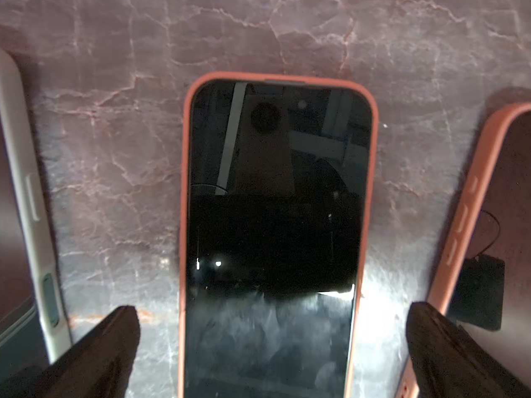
How far do the fingertips need to slide left or right to match up with the phone near <279, 136>? Answer in a sentence. The lateral move that lines the hand up with the phone near <279, 136> is 0.3 cm to the right.
To aim at the phone near <279, 136>, must I shift up or down in what my camera sees? Answer in a sentence. For pointing at the phone near <279, 136>, the required shift in the wrist image is up.
Ignoring left-right and up-down, how far ahead of the fingers along the approach axis is the phone near <279, 136>? Answer in a sentence. The approach-axis offset between the TCP and the phone near <279, 136> is 4.2 cm.
